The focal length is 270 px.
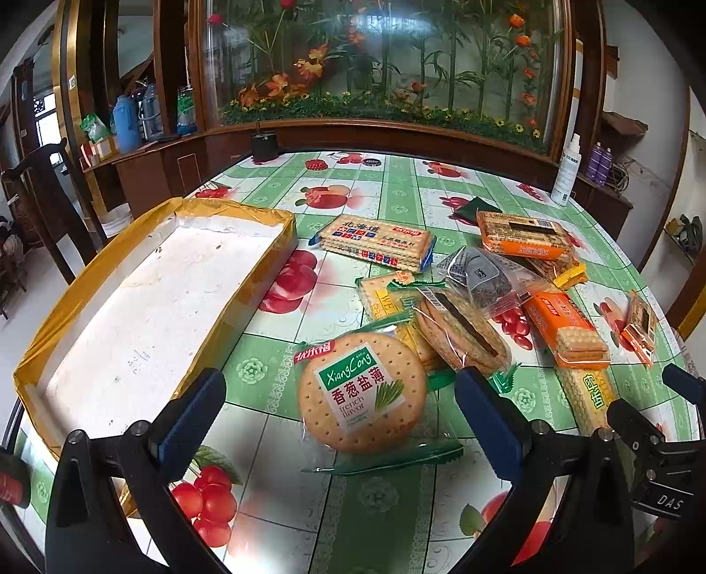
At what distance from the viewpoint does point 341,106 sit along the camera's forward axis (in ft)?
3.448

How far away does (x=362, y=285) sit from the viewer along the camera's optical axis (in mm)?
224

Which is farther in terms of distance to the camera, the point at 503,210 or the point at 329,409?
the point at 503,210

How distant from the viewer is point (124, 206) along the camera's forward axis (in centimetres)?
139.2

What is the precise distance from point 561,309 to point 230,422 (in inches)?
10.70

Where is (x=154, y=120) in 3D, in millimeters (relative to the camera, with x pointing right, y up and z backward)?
(-1040, 950, -1037)

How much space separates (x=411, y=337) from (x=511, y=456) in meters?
0.118

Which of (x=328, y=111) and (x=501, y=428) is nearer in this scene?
(x=501, y=428)

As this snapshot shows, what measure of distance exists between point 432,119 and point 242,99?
92.0 centimetres

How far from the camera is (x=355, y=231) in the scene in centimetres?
27.3

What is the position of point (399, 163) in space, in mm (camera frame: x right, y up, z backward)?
(124, 261, -511)

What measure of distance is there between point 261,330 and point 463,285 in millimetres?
172

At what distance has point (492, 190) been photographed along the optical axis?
441 millimetres

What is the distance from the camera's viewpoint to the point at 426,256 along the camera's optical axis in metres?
0.246

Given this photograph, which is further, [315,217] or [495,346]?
[315,217]

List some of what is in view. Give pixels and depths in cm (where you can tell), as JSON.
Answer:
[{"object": "yellow-rimmed white tray", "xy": [146, 304], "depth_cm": 22.0}, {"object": "round XiangCong cracker pack", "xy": [362, 393], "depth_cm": 14.3}, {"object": "orange pack", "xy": [525, 234], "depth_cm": 22.8}, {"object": "chair", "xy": [45, 198]}, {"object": "blue-ended pack", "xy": [375, 241], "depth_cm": 25.7}]

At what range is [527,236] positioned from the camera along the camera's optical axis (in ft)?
0.740

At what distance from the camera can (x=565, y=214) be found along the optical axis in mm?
411
